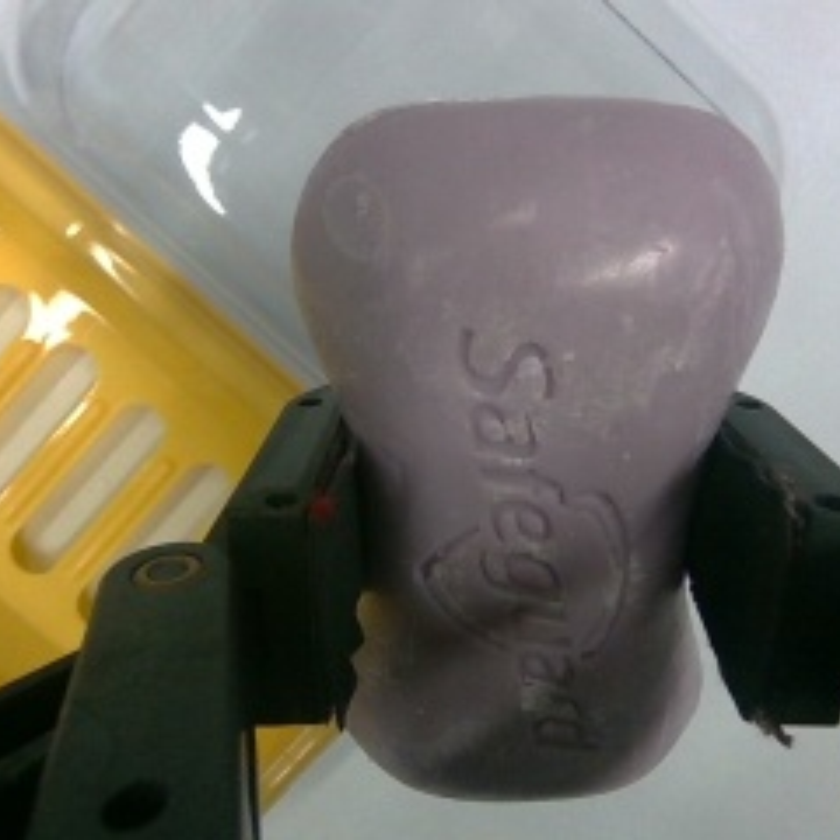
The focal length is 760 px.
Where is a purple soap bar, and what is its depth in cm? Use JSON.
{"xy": [537, 236], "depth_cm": 7.0}
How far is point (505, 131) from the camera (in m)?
0.073
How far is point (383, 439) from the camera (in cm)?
8.0
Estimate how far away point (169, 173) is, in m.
0.154
